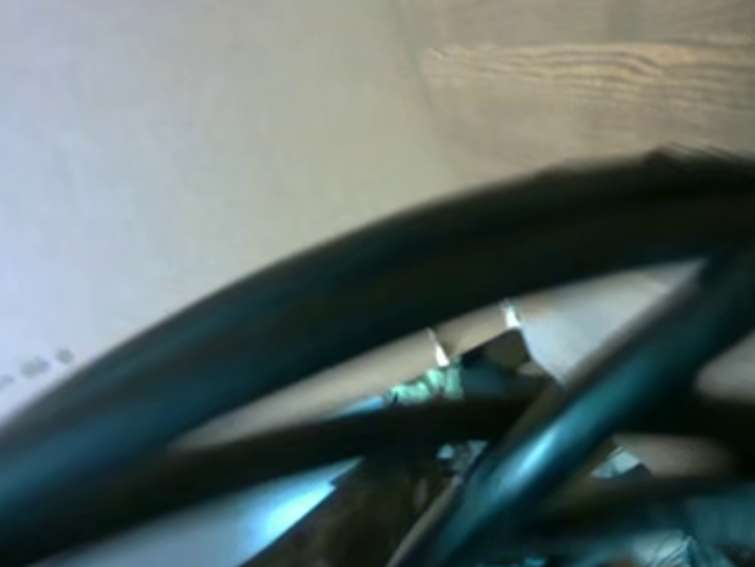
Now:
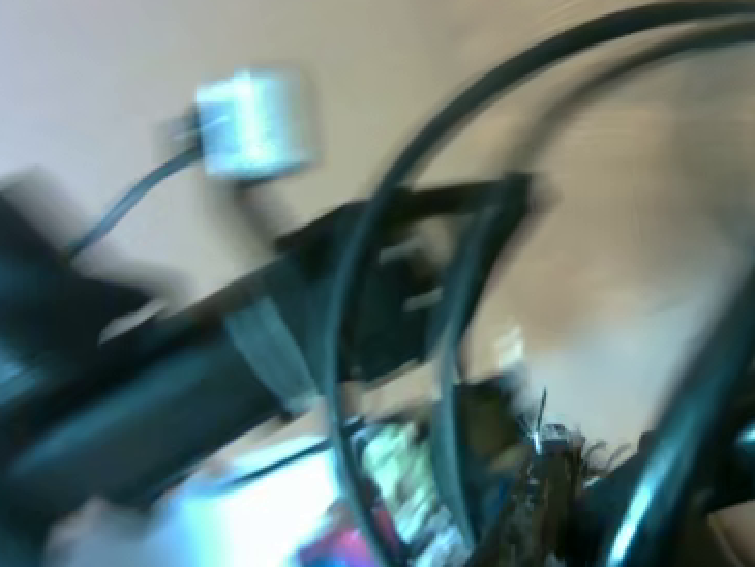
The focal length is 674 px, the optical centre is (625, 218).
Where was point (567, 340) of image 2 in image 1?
[567, 315]
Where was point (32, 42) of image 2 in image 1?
out of view
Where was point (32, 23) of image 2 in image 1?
out of view
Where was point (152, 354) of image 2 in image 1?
moved
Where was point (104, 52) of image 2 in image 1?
out of view
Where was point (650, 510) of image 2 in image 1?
on the gripper
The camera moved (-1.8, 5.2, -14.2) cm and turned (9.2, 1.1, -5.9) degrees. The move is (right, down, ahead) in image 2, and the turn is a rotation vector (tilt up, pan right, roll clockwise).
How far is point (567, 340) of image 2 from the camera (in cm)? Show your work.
Same point in image 1: (567, 315)
Lens distortion: small
Corrected for the turn = (567, 315) rotated by (-9.2, -1.1, 5.9) degrees = (536, 422)
Shift in y = 422 − 340 = 82 px
Pixels from centre = 422 − 218 = 204 px
Depth = (focal length × move down − pixels from centre × move ahead) / shift = (674 × 5.2 − 204 × (-14.2)) / 82 = (3504.8 − (-2896.8)) / 82 = 6401.6 / 82 = 78.1 cm
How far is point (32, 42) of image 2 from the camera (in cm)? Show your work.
Same point in image 1: out of view, so can't triangulate
Depth ≈ 70.9 cm
